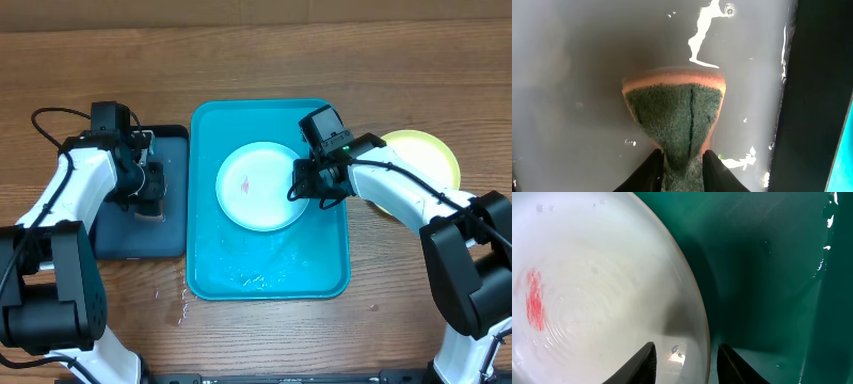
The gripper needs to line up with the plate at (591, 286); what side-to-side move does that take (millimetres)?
left 57
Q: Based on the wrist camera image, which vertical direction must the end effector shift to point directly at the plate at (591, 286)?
up
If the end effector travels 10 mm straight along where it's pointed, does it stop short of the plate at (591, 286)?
yes
